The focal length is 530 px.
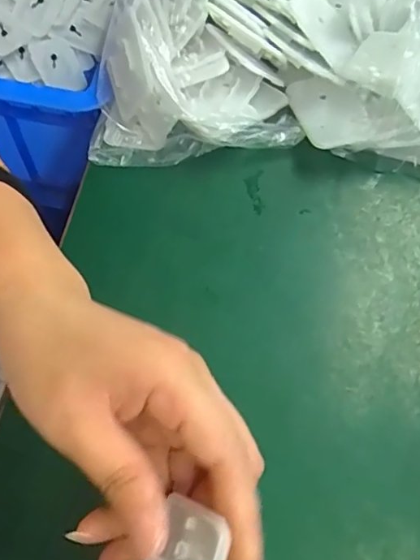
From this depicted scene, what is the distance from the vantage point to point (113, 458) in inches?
7.33

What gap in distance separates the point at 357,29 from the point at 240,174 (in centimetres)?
13.5

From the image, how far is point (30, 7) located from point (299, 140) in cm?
37.6

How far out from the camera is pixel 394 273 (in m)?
0.32

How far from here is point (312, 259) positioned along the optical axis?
12.74 inches

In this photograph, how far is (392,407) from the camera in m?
0.28

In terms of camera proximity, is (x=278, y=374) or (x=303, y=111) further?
(x=303, y=111)

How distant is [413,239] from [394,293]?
0.124 feet

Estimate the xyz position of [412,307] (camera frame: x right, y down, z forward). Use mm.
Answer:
(116, 15, 305)

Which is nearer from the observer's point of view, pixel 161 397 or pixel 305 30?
pixel 161 397

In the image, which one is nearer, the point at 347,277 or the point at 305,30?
the point at 347,277

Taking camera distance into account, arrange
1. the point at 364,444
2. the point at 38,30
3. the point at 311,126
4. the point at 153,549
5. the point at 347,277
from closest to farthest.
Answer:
1. the point at 153,549
2. the point at 364,444
3. the point at 347,277
4. the point at 311,126
5. the point at 38,30

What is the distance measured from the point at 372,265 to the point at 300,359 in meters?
0.07

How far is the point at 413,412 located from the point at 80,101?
28.7cm

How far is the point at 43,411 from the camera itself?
0.19 meters

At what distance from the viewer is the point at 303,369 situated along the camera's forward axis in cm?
29.6

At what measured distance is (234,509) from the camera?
0.592ft

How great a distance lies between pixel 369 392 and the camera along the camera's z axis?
288mm

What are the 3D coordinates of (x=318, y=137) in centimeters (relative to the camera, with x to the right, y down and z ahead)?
(7.1, -9.3, 34.1)

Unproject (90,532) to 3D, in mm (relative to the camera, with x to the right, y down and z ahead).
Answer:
(-46, 97, 203)

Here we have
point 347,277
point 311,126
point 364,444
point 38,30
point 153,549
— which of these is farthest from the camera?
point 38,30

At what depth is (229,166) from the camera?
1.152ft

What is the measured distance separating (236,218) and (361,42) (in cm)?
15.6
